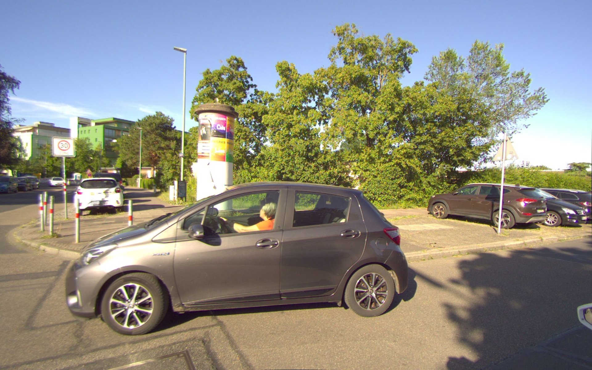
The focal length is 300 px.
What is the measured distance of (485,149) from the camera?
1814 cm

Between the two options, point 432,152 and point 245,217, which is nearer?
point 245,217

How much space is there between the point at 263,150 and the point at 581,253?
14.4 m

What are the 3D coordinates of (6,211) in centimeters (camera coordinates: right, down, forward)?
(-1154, 93, 1203)

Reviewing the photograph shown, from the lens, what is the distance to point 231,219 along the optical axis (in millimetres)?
3151

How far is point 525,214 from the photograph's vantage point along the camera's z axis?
11092mm

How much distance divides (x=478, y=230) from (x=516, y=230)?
1.52 m

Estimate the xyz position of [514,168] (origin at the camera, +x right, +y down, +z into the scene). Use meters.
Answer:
(15.50, -1.29, 21.80)

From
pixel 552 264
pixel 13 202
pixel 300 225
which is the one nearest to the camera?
pixel 300 225

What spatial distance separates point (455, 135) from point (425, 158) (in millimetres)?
2261

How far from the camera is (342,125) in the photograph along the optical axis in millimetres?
16418

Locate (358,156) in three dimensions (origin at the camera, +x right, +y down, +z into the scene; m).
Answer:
(3.36, -1.66, 16.84)

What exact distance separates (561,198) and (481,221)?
4.20 m

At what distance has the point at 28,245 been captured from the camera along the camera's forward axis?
6423mm

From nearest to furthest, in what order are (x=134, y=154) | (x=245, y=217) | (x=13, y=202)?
(x=245, y=217) → (x=13, y=202) → (x=134, y=154)

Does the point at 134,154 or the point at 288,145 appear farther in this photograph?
the point at 134,154

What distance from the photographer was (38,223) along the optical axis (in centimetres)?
931

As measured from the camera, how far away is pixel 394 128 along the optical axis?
706 inches

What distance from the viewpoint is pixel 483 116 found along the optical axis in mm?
16759

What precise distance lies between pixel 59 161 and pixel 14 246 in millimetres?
88259

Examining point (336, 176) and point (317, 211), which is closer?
point (317, 211)

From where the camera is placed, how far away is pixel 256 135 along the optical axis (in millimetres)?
21719

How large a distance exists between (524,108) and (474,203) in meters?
9.61
